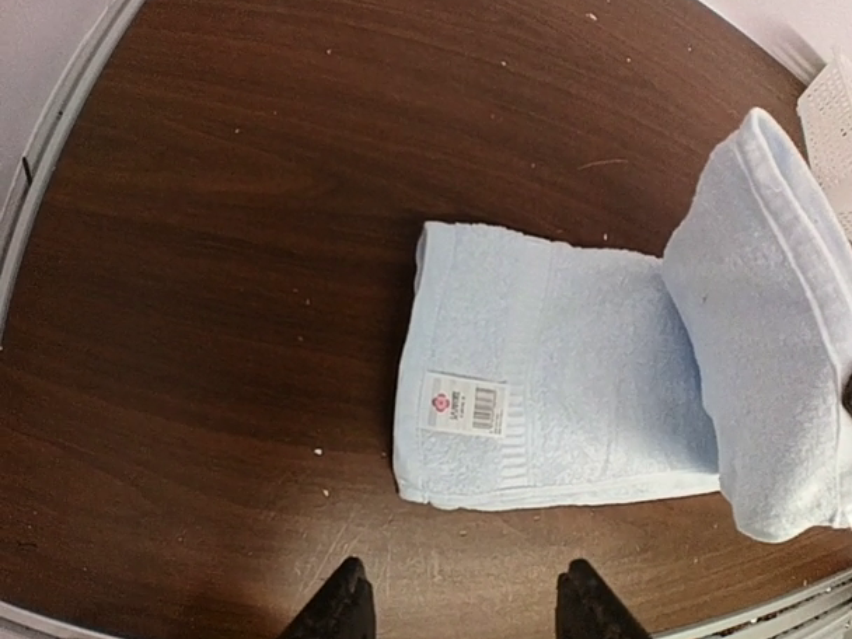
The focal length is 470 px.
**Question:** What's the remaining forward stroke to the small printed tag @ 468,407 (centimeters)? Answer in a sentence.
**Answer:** The forward distance from the fingertips along the tool axis to the small printed tag @ 468,407 is 15.4 centimeters.

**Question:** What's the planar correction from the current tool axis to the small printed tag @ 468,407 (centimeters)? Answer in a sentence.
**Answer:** The alignment correction needed for the small printed tag @ 468,407 in the gripper's own frame is 0.2 centimeters to the right and 5.3 centimeters down.

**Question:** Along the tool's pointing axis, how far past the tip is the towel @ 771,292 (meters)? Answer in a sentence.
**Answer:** The towel @ 771,292 lies ahead of the gripper tips, along the gripper axis, by 0.087 meters.

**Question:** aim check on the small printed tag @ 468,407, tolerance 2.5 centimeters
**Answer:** no

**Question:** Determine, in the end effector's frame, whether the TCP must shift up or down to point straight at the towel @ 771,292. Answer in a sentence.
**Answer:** In the gripper's frame, pointing straight at the towel @ 771,292 requires the gripper to move up.

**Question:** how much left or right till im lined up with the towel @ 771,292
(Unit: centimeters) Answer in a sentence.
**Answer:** I need to move sideways to line up with the towel @ 771,292, and the move is 11.9 centimeters to the right.

